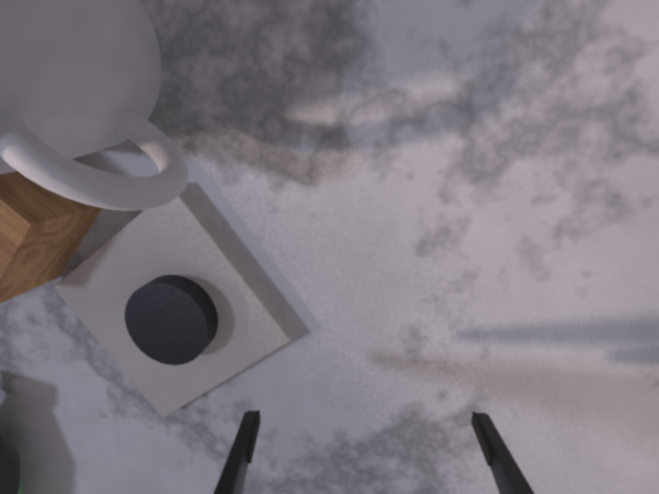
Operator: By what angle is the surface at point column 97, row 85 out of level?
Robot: about 87°
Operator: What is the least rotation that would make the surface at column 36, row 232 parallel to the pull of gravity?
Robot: about 0°
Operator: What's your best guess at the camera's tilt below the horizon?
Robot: about 70°
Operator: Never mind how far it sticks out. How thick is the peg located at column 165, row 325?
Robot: about 4cm
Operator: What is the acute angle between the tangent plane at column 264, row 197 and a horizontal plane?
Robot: about 0°
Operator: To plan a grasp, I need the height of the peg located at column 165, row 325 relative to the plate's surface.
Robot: about 1cm
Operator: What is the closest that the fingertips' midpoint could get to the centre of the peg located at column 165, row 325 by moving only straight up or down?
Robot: about 9cm
